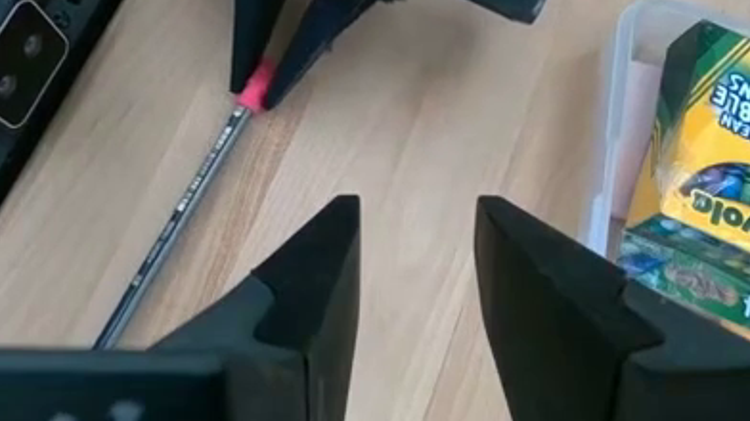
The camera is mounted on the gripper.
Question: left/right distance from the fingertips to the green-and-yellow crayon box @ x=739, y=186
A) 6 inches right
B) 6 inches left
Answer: A

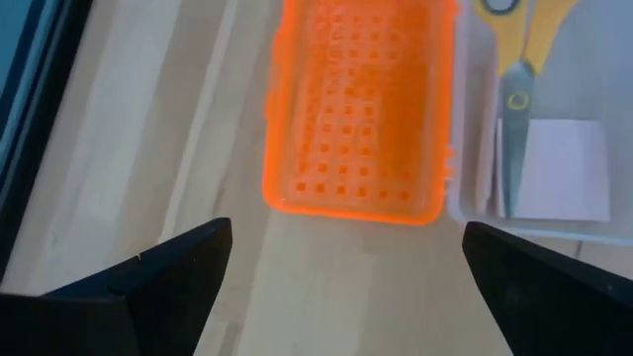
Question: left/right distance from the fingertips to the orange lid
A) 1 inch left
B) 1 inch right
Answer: B

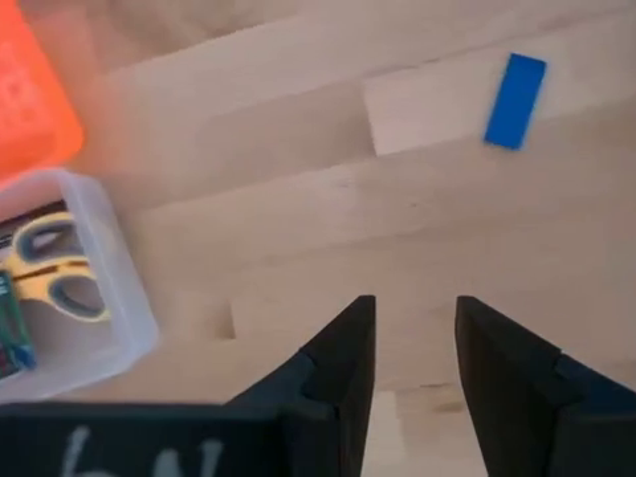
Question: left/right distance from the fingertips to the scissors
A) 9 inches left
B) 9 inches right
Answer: A

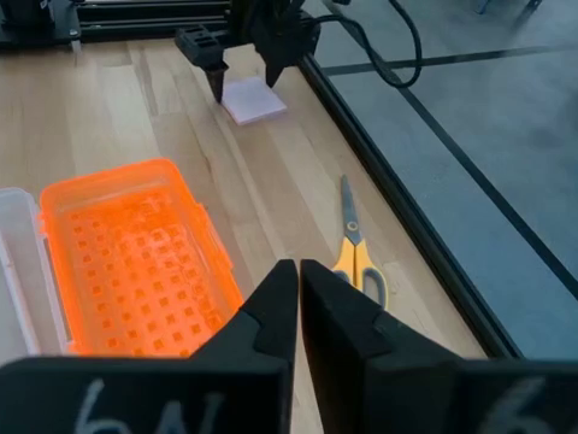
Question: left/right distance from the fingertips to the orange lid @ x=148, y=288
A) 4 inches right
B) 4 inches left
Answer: B

